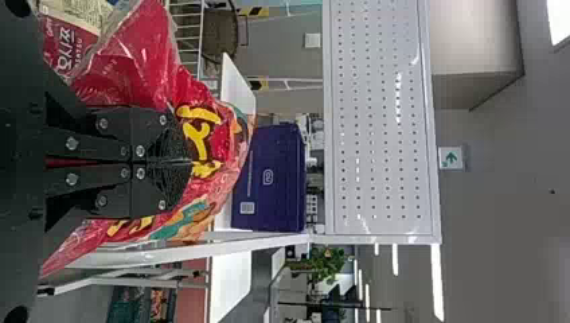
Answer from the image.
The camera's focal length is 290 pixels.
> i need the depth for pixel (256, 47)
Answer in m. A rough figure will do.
2.44m
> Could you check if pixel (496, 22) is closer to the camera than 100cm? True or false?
false
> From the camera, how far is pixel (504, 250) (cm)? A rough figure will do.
236cm
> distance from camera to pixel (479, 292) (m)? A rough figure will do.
2.74m
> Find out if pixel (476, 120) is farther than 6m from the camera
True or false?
false
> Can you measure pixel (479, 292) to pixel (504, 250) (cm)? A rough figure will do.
64cm
